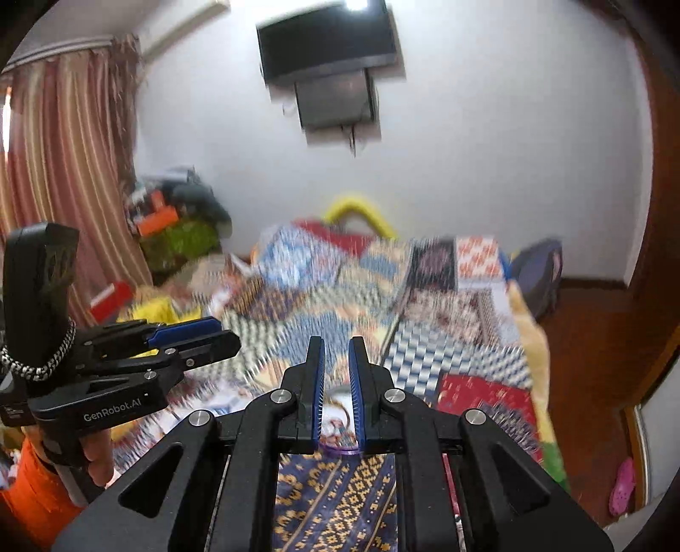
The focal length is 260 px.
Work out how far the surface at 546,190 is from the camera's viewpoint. 101.6 centimeters
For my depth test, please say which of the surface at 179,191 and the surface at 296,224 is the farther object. the surface at 179,191
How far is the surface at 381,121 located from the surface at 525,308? 111.1 centimeters
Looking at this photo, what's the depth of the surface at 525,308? 52.3 centimeters
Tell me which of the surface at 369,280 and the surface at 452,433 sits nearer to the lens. the surface at 452,433
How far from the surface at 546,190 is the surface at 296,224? 134.4 centimeters
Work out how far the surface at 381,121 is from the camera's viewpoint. 115.2 centimeters
